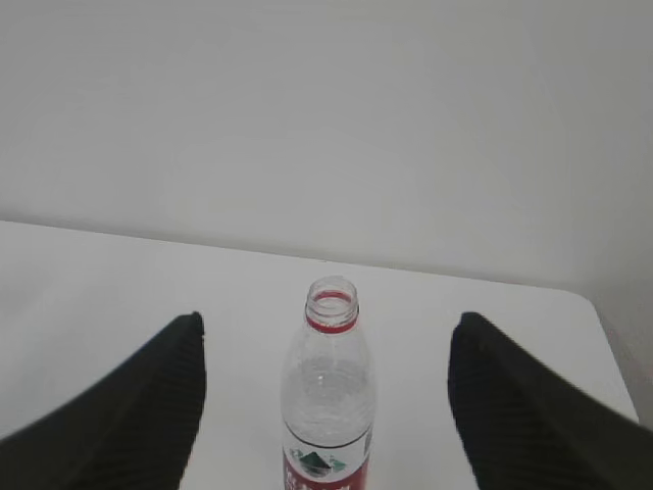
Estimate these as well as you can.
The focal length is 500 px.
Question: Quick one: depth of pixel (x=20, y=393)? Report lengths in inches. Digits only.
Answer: 19.0

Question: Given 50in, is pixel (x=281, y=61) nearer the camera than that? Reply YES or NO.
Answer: YES

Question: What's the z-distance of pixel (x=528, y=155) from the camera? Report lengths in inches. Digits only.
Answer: 21.7

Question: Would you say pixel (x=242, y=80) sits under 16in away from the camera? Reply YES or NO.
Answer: NO

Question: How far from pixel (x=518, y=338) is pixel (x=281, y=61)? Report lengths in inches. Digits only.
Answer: 15.7

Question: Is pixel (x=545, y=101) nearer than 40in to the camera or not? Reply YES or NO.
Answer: YES

